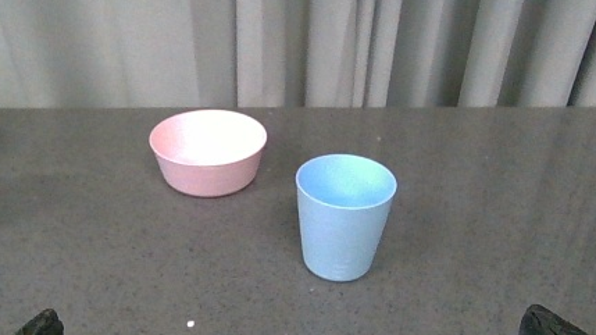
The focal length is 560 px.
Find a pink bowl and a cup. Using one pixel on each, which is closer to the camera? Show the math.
Pink bowl: pixel (207, 150), depth ≈ 63.9 cm
Cup: pixel (346, 191), depth ≈ 47.3 cm
Comparison: 47.3 < 63.9
Answer: cup
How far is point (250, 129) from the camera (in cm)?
61.7
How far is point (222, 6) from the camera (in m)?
0.682
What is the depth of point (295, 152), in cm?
65.8
